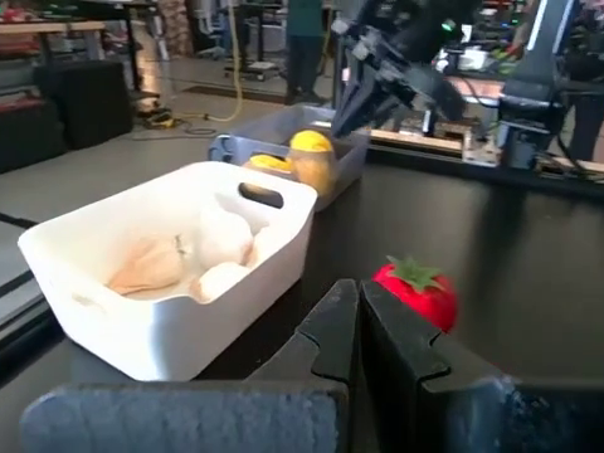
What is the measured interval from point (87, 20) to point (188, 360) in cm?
395.0

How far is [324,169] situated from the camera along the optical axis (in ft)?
1.59

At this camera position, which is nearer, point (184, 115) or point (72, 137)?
point (72, 137)

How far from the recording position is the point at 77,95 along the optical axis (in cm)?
311.7

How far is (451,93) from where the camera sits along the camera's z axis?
1.078 ft

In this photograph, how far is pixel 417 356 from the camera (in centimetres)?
6.3

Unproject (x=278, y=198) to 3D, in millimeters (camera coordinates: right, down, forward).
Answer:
(-22, -28, 400)

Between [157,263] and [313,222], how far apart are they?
0.640ft

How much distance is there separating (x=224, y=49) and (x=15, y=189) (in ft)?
10.45

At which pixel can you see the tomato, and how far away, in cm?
(417, 292), 27.9 cm

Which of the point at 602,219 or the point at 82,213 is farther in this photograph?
the point at 602,219

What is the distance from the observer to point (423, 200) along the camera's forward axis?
543mm

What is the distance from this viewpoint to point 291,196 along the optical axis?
0.38 m

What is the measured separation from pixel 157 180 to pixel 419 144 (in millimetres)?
490

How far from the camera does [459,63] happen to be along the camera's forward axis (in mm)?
1597

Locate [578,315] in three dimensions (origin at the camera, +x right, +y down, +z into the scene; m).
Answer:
(0.247, 0.079, 0.347)

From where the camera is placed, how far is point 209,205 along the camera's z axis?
1.346 feet

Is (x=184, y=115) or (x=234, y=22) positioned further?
(x=234, y=22)
